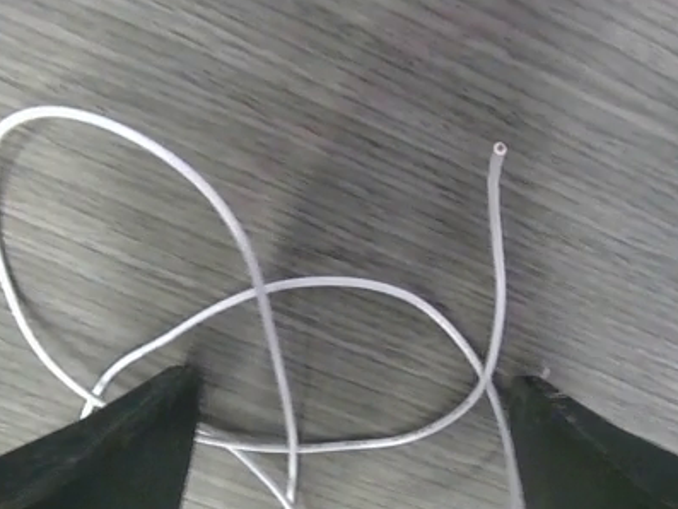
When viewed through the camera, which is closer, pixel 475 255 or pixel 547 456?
pixel 547 456

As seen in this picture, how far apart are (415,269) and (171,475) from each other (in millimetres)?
65

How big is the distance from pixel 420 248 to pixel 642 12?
60 millimetres

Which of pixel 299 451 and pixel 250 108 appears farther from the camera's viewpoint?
pixel 299 451

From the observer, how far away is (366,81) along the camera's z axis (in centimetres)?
12.9

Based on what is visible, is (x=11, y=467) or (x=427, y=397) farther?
(x=427, y=397)

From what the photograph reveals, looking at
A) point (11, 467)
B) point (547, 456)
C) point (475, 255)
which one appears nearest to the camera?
point (11, 467)

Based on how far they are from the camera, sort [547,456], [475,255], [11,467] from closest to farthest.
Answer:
1. [11,467]
2. [547,456]
3. [475,255]

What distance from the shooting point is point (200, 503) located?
161 millimetres

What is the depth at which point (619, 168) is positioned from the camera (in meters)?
0.132

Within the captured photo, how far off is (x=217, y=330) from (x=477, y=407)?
0.199 feet

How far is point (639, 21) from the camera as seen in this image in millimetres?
124

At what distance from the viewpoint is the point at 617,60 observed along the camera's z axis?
0.413 feet

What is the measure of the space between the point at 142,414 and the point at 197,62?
6.6 cm

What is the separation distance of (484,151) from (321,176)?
0.106 ft

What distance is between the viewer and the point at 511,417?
5.68 inches

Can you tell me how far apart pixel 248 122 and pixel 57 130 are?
3.8 cm

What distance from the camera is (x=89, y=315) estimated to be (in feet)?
0.482

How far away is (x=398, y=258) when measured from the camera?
140 mm

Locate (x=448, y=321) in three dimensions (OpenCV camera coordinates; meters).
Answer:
(0.023, 0.014, 0.140)

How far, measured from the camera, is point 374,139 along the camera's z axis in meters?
0.133

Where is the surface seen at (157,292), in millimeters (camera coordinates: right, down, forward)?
(-39, 8, 145)

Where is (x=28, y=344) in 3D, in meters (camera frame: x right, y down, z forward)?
(-0.069, 0.020, 0.150)
